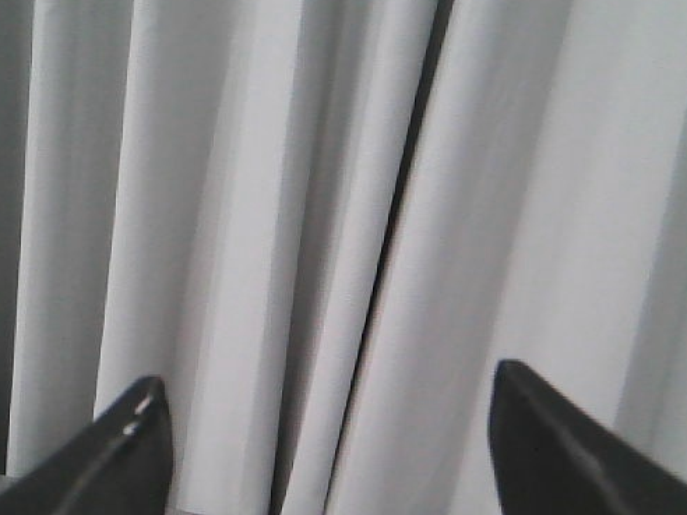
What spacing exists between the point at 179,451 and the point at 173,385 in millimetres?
69

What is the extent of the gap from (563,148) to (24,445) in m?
0.600

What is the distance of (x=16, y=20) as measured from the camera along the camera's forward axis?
0.642 metres

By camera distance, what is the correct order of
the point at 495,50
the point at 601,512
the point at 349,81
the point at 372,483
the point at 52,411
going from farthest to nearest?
1. the point at 52,411
2. the point at 372,483
3. the point at 349,81
4. the point at 495,50
5. the point at 601,512

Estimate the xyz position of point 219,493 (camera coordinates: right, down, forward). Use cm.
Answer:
(-12.1, 23.1, 68.3)

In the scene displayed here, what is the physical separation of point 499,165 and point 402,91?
0.112 meters

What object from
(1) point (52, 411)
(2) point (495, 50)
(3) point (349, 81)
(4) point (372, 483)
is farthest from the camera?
(1) point (52, 411)

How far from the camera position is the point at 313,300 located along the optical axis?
653 millimetres

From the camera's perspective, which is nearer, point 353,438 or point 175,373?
point 353,438

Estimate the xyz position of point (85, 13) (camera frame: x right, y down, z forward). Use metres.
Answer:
(-0.231, -0.219, 0.607)

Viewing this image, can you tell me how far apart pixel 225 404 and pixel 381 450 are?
15.4 cm

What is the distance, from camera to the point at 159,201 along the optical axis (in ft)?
2.095

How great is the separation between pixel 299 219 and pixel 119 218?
0.163m

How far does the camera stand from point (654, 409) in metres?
0.668

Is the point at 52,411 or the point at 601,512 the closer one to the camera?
the point at 601,512

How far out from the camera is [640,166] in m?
0.588

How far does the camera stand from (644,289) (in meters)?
0.598

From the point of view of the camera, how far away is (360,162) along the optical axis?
0.600m

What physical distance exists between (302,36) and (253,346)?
0.280m

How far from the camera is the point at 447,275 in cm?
62.6

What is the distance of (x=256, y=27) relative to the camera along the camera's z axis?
0.592 meters

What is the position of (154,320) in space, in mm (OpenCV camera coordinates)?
(-185, 61, 669)

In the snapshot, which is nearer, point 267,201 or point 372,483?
point 267,201
